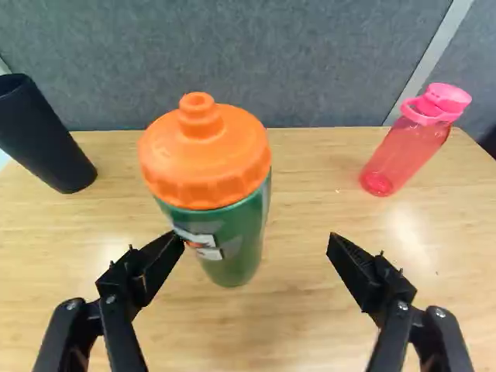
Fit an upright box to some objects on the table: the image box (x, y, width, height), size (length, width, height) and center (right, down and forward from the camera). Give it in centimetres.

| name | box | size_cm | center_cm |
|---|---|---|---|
| green orange water bottle | [139, 92, 132, 195] | [5.7, 5.0, 21.2] | [-1.9, 4.0, 15.6] |

